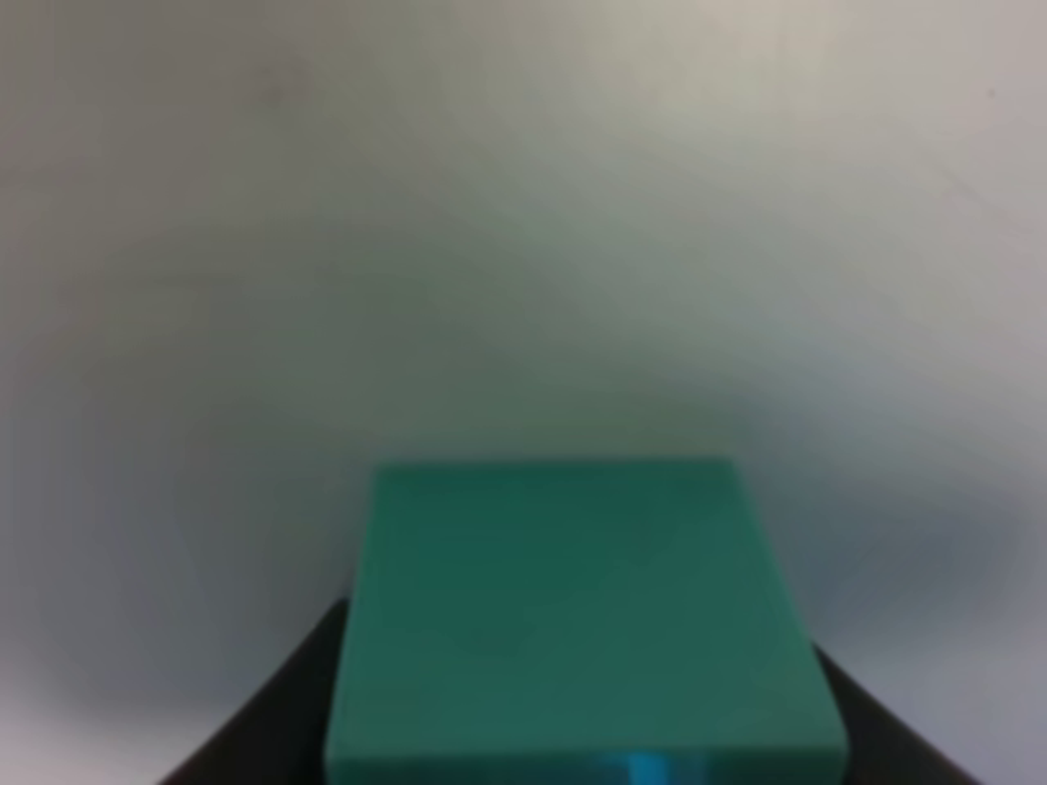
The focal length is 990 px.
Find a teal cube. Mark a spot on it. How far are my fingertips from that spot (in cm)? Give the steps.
Where the fingertips would meet: at (559, 640), depth: about 12.4 cm
Teal cube: at (565, 622), depth: about 9.4 cm
Ahead = object depth - fingertip depth = 9.4 - 12.4 = -3.0 cm
Right of the fingertips: about 0.0 cm
Down from the fingertips: about -0.9 cm
Distance = sqrt(ahead^2 + right^2 + down^2) = sqrt((-3.0)^2 + 0.0^2 + (-0.9)^2) = 3.1 cm
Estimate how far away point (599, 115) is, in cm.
9.5
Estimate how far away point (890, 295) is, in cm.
10.6
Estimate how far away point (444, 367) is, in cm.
10.9
